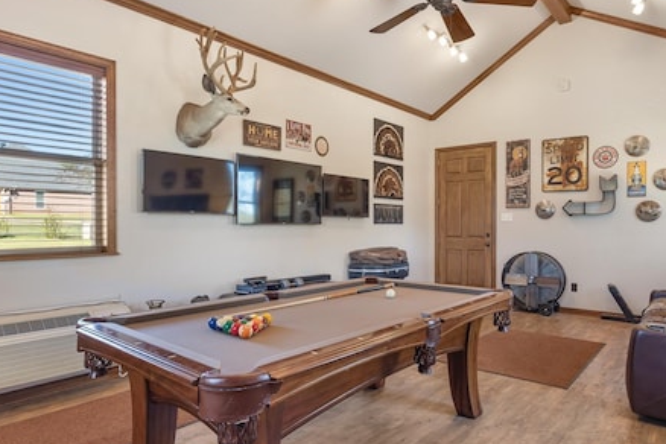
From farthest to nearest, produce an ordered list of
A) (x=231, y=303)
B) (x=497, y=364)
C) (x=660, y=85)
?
(x=660, y=85)
(x=497, y=364)
(x=231, y=303)

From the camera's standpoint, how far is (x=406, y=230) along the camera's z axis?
6.82 m

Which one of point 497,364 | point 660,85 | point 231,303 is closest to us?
point 231,303

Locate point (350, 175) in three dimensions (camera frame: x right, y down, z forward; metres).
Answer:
(0.23, -0.60, 5.78)

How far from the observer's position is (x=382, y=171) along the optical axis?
6337mm

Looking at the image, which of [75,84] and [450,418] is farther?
[75,84]

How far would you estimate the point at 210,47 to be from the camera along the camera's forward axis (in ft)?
13.4

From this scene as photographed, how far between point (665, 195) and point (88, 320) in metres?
6.12

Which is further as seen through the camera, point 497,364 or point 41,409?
point 497,364

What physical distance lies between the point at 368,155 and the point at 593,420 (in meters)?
4.16

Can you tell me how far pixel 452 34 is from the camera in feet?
12.8

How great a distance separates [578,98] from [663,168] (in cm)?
137

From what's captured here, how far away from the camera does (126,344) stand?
5.20ft

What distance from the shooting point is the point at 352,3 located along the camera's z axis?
14.8 feet

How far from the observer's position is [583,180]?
5.87m

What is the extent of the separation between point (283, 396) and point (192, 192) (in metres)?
3.00

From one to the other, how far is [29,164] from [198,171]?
1261mm

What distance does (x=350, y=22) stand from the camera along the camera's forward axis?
15.6 feet

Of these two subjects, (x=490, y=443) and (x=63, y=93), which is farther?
(x=63, y=93)

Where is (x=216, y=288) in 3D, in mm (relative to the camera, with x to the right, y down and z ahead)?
(-1102, 631, 4261)

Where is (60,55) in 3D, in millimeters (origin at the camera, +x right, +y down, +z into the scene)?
(-1962, -1197, 3283)

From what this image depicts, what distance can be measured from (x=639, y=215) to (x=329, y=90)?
4.13m

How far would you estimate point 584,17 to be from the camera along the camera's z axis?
19.1 feet
